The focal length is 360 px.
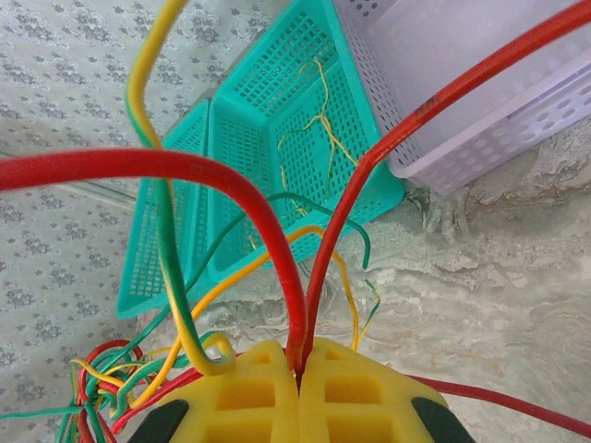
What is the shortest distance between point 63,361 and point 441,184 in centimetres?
81.6

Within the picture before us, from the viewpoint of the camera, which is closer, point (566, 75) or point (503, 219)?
point (566, 75)

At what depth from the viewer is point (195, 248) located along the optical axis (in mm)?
495

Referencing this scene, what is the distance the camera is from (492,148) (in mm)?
290

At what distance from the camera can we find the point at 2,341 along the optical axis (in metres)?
0.690

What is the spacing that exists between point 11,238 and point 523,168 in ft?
3.034

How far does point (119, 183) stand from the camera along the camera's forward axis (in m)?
0.927

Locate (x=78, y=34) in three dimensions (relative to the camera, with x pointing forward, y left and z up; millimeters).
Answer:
(566, 345, 297)

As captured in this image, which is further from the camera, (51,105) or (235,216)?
(51,105)

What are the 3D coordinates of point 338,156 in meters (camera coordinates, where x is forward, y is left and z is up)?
(0.484, -0.056, 0.088)

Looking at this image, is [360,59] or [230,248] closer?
[360,59]

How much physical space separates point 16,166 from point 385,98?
0.402m

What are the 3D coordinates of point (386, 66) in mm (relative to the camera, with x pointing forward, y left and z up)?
(465, -116, 201)

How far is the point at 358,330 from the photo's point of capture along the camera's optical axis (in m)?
0.366

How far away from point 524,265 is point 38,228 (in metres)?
0.920

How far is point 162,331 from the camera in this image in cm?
71.0

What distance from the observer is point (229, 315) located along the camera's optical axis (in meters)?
0.562

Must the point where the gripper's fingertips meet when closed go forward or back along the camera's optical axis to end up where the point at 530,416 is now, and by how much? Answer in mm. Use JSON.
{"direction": "forward", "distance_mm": 162}

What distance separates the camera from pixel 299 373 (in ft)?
0.245

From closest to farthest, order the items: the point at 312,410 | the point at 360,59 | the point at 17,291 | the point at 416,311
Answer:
1. the point at 312,410
2. the point at 416,311
3. the point at 360,59
4. the point at 17,291

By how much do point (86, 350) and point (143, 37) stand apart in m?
0.651

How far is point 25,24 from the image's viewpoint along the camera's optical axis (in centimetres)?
54.9

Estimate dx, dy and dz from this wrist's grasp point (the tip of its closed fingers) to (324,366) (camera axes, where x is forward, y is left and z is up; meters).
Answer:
(-0.018, -0.005, 0.005)

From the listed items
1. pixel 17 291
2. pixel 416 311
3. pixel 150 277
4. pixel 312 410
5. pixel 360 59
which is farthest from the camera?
pixel 17 291

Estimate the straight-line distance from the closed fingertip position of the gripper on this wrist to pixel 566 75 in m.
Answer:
0.257

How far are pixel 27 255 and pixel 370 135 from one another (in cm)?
80.5

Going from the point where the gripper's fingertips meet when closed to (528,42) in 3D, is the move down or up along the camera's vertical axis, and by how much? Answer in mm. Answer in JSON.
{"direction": "up", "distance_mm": 68}
